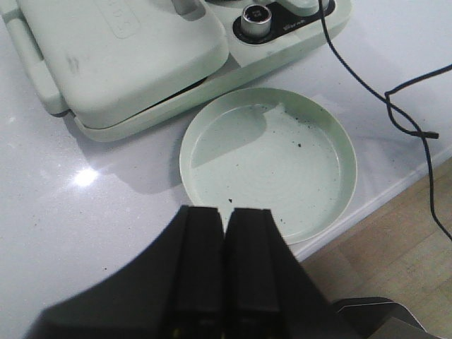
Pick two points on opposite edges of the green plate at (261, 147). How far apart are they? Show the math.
Physical span ≈ 18.4 cm
Opposite edges: (184, 137), (354, 186)
Apparent span = √((354 − 184)² + (186 − 137)²) = 177 px
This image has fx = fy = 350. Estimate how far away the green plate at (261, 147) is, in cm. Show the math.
Depth = focal length × physical span ÷ apparent span = 350 × 18.4 ÷ 177 = 36.4 cm
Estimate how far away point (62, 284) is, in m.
0.320
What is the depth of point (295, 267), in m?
0.085
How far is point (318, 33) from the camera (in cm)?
39.7
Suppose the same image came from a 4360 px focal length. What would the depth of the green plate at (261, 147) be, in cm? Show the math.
Depth = focal length × physical span ÷ apparent span = 4360 × 18.4 ÷ 177 = 453.2 cm
